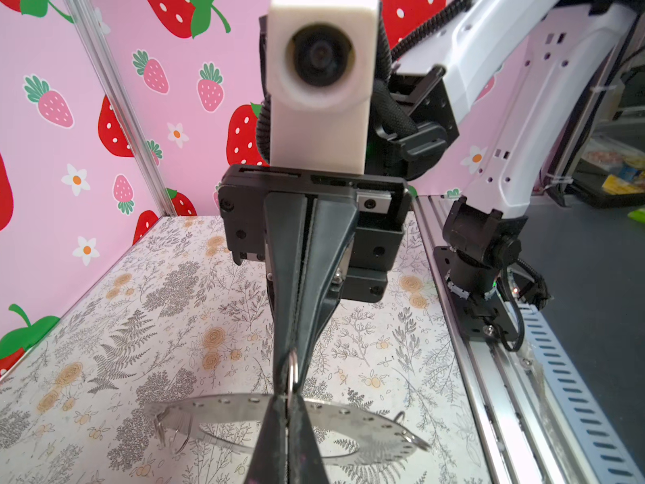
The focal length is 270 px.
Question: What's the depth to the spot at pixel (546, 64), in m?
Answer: 0.322 metres

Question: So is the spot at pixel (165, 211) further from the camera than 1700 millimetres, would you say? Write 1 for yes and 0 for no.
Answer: 0

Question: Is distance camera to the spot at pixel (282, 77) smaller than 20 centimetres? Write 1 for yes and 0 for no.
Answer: 1

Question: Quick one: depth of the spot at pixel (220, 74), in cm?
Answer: 61.4 centimetres

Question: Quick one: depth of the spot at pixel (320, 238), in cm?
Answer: 12.0 centimetres

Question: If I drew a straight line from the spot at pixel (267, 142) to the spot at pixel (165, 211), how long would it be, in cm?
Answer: 81.6 centimetres

